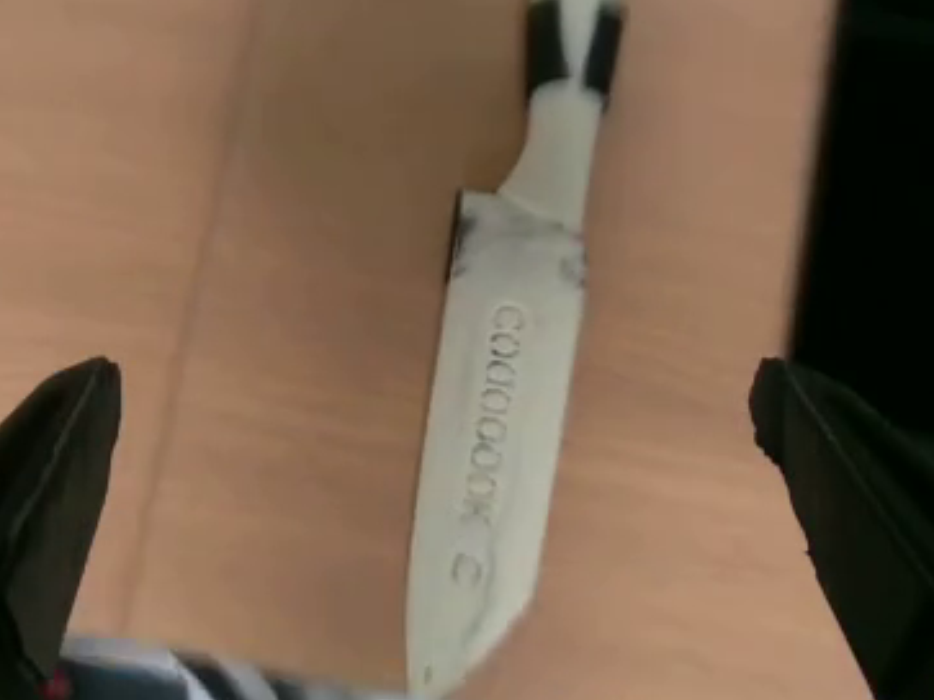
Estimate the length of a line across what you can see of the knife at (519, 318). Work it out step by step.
Actual size ≈ 4.3 cm
Edge pixels: (447, 308), (577, 326)
Size in pixels = sqrt((577 - 447)^2 + (326 - 308)^2) = 131 px
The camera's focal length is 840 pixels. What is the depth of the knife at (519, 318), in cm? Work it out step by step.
Depth = focal length * actual size / size in pixels = 840 * 4.3 / 131 = 27.6 cm
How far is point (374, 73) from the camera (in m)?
0.292
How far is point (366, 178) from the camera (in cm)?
28.9
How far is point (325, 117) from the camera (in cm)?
29.1
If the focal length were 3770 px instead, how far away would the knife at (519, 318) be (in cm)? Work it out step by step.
Depth = focal length * actual size / size in pixels = 3770 * 4.3 / 131 = 123.7 cm
